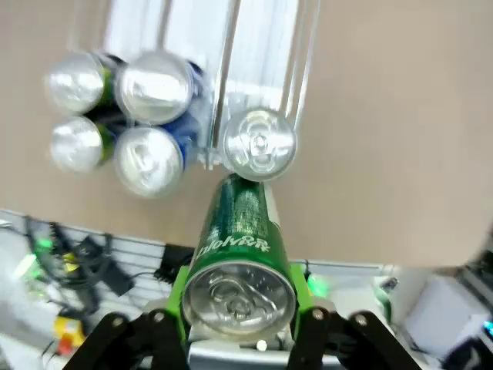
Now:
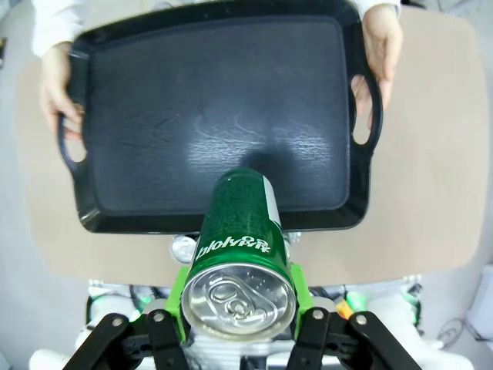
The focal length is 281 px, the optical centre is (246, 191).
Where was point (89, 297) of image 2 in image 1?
out of view
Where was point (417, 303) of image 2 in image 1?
[387, 302]
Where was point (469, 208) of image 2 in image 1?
[485, 196]
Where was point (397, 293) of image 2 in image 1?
[367, 285]
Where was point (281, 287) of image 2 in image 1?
moved
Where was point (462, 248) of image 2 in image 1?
[466, 244]
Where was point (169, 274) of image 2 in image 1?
[65, 204]
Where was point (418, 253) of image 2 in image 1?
[422, 238]
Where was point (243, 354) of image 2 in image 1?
hidden
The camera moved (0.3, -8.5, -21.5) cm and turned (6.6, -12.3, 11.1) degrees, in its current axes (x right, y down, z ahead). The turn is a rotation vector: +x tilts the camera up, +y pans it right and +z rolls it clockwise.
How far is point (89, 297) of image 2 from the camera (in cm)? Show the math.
Same point in image 1: out of view, so can't triangulate
Estimated depth ≈ 81.6 cm
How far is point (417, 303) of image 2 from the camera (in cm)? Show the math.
Same point in image 1: (387, 302)
Lens distortion: too large to triangulate
Estimated depth ≈ 69.6 cm
